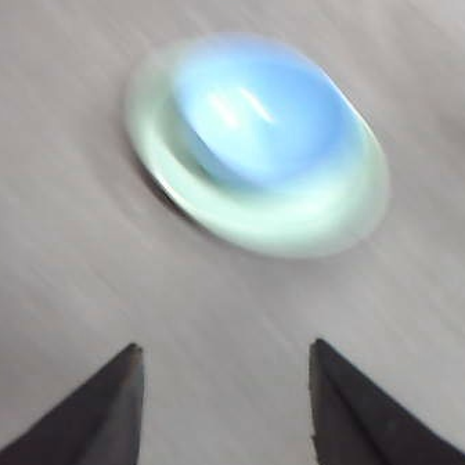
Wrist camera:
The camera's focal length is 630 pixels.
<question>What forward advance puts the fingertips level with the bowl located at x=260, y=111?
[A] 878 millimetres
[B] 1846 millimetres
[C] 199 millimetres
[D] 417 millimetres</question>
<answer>[D] 417 millimetres</answer>
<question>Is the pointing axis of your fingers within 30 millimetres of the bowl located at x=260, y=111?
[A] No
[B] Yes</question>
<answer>[A] No</answer>
